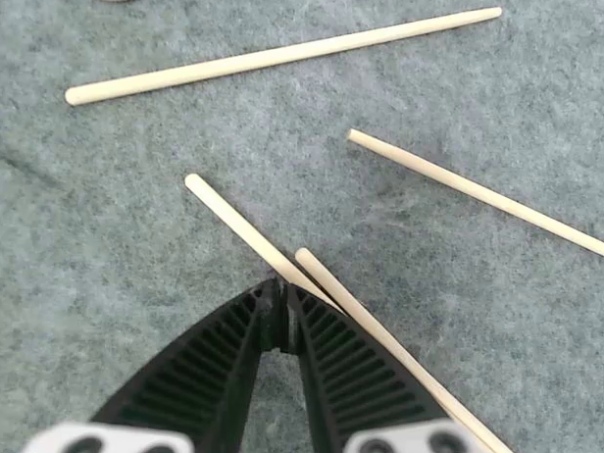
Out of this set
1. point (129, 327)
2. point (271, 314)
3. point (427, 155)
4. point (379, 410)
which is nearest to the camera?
point (379, 410)

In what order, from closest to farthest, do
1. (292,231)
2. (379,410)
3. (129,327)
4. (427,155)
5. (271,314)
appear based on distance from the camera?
1. (379,410)
2. (271,314)
3. (129,327)
4. (292,231)
5. (427,155)

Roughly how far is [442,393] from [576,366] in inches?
2.71

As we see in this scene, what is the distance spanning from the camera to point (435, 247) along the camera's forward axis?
0.179 m

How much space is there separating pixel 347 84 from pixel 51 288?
13.2 centimetres

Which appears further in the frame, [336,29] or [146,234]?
[336,29]

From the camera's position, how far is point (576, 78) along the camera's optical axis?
225mm

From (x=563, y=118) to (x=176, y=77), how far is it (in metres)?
0.183

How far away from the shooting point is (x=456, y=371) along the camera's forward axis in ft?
0.559

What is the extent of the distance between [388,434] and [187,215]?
0.104 metres

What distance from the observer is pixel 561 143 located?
8.35 inches

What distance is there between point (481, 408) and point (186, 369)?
0.418 feet

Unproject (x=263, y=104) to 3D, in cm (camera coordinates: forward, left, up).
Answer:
(17.2, 1.5, 4.7)

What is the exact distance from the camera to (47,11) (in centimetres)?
15.5

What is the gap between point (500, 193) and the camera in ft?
0.639

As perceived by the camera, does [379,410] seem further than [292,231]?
No

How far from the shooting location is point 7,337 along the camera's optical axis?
13.1 centimetres

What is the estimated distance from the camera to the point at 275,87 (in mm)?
174

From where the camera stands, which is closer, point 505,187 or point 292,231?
point 292,231

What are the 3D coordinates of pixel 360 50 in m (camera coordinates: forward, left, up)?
(0.189, -0.025, 0.076)

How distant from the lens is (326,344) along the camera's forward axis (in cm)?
10.8

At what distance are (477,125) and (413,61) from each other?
0.041 m

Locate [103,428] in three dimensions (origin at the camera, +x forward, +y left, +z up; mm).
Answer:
(74, 33, -33)
